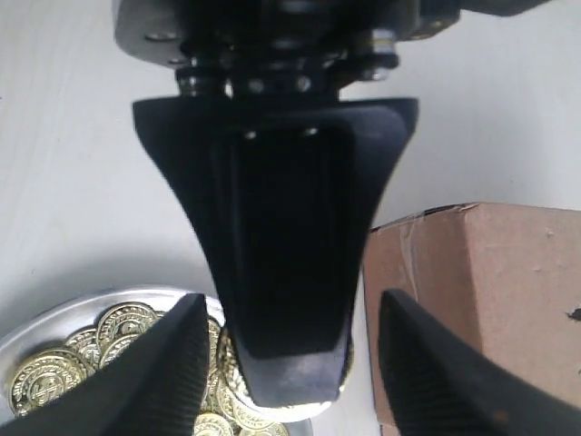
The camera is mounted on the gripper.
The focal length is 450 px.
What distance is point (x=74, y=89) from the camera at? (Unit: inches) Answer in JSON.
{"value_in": 10.8}
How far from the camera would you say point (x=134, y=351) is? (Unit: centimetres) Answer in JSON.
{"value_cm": 8.7}
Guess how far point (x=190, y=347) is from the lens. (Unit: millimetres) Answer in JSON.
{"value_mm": 100}
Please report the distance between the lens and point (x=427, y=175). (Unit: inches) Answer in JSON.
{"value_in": 15.1}
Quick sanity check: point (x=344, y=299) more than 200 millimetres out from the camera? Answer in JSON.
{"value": false}
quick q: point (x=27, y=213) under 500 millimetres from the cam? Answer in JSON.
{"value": true}
